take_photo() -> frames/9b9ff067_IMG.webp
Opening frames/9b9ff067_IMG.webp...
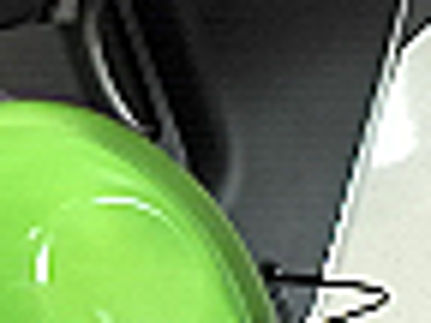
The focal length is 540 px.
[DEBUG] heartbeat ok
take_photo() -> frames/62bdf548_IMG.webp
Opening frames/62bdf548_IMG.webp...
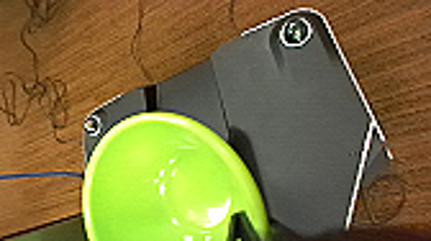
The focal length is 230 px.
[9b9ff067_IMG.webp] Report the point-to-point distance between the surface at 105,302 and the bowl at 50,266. I'd say 23 mm.
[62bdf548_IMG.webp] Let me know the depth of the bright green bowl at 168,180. I'd say 161 mm.
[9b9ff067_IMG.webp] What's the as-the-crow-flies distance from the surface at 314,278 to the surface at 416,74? It comes to 373 mm.
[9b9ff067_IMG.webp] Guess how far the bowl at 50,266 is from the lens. Approximately 186 mm.
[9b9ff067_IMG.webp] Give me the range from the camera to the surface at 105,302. Looks like 183 mm.
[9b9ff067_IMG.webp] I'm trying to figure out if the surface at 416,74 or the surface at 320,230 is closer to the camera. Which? Closer: the surface at 320,230
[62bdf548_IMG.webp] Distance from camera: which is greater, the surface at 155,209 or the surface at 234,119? The surface at 234,119, I'd say.
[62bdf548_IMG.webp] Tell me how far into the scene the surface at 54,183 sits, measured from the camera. Roughly 1073 mm from the viewpoint.
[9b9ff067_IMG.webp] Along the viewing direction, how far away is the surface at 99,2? Around 347 mm.
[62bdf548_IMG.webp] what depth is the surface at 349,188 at The camera is 343 mm from the surface at 349,188.
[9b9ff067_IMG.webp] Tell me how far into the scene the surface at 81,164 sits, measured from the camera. About 165 mm from the camera.
